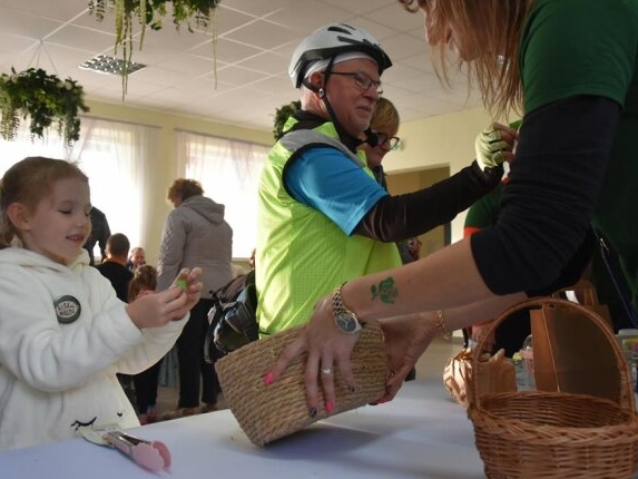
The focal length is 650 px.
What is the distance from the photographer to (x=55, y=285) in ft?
4.74

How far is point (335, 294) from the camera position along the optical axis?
93 cm

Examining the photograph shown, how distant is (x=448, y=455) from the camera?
3.34 ft

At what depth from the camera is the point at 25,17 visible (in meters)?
5.63

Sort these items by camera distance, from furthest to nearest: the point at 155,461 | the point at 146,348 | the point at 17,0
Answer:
the point at 17,0, the point at 146,348, the point at 155,461

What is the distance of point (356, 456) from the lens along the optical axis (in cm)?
101

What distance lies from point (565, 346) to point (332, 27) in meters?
1.07

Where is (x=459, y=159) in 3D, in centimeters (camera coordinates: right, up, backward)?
(193, 110, -904)

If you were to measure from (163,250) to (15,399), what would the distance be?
122 inches

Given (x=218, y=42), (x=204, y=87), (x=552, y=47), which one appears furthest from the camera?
(x=204, y=87)

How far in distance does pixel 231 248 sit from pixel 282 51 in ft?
9.04

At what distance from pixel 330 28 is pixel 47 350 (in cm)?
114

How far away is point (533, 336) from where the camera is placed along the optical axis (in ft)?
4.36

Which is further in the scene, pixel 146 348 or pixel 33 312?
pixel 146 348

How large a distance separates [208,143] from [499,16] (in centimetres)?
897

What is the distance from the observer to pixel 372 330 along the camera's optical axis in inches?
44.2

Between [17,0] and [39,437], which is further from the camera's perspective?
[17,0]

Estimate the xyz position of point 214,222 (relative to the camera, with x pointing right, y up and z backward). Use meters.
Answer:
(-0.72, 0.12, -4.48)

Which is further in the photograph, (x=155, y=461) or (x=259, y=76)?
(x=259, y=76)

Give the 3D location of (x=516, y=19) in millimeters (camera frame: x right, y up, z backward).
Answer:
(271, 303, -906)

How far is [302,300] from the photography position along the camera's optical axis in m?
1.56

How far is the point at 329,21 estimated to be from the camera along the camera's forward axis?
232 inches

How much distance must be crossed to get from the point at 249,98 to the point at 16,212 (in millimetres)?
7020
